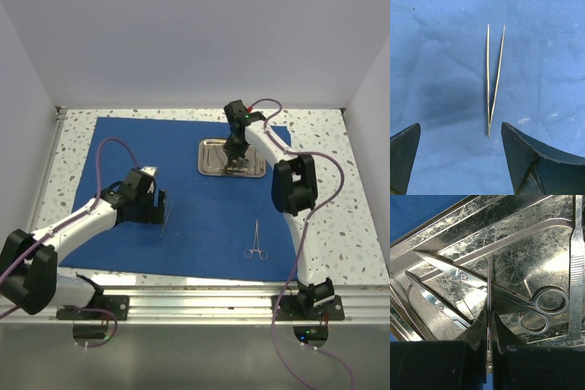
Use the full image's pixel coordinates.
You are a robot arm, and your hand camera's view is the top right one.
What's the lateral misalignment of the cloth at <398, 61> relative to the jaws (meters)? 0.064 meters to the left.
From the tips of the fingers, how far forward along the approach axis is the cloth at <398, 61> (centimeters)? About 5.6 centimeters.
